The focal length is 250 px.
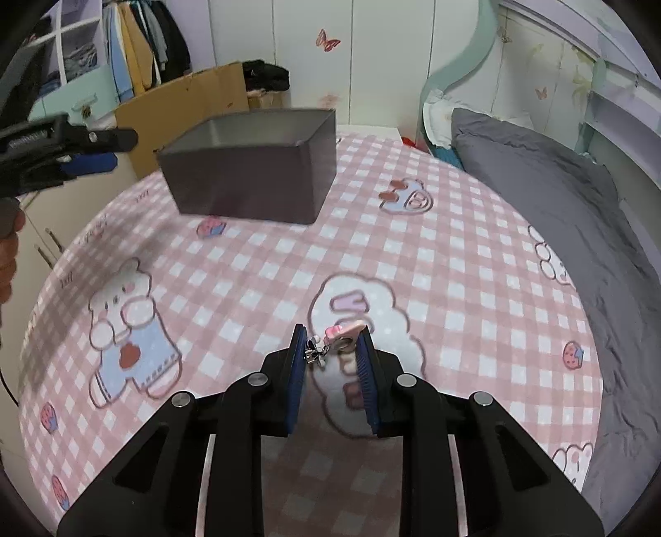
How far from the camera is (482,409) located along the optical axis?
0.186 feet

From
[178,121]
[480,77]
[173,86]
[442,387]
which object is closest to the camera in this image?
[442,387]

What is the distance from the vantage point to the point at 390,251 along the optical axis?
0.174m

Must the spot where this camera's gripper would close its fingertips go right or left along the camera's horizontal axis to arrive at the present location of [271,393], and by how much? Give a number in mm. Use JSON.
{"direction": "left", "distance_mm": 19}

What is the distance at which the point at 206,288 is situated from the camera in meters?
0.157

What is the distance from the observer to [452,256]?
6.67 inches

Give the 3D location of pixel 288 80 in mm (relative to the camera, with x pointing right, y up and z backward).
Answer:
(-201, 932, -1003)

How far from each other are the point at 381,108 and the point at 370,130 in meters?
0.161

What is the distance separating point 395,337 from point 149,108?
3.141 feet

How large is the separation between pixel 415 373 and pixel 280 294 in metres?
0.090

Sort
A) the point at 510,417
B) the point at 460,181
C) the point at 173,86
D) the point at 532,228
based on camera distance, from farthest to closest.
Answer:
the point at 173,86 > the point at 460,181 > the point at 532,228 > the point at 510,417

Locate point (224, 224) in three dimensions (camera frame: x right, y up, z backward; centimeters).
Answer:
(-8.7, 3.7, -19.9)

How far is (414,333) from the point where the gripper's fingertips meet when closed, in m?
0.046

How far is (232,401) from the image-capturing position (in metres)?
0.063

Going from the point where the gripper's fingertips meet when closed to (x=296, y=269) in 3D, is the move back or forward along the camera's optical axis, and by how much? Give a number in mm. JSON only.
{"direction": "forward", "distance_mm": 36}

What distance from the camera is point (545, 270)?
0.157 m

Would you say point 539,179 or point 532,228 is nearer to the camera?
point 532,228

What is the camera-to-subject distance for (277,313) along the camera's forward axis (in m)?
0.144

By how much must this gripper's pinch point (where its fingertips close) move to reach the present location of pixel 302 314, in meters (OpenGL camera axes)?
(-0.017, 0.010, -0.014)

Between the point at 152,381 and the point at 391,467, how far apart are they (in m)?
0.136

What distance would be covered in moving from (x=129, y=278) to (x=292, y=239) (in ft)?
0.468

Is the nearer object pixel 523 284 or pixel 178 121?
pixel 523 284

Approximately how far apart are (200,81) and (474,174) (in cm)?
93.2

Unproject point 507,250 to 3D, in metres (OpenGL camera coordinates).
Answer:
(0.148, 0.016, -0.174)

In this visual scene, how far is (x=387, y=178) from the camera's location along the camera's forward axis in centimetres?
23.8

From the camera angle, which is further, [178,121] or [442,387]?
[178,121]

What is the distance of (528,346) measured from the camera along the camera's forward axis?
119 mm
